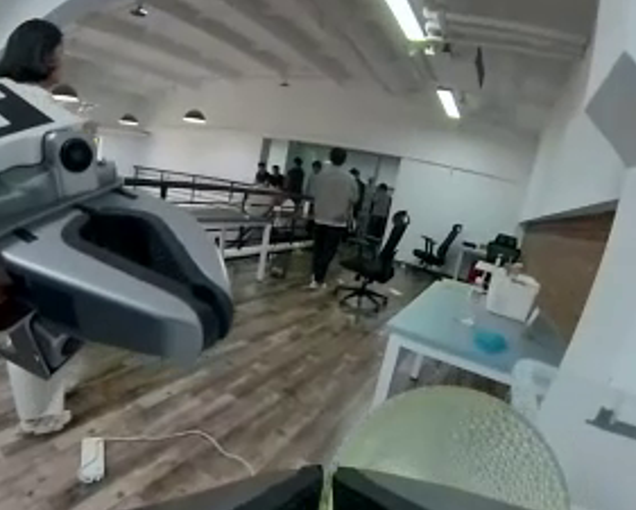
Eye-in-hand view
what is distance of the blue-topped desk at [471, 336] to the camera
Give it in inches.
I'd say 52.1 inches.
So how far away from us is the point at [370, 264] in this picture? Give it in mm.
Around 3994 millimeters.
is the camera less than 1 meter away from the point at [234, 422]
Nope.
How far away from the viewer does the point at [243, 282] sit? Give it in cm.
Maybe 420.7 centimeters.
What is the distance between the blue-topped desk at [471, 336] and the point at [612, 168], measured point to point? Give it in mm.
Just about 898 millimeters.
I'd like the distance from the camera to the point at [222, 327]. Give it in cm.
Approximately 13.5 centimeters.
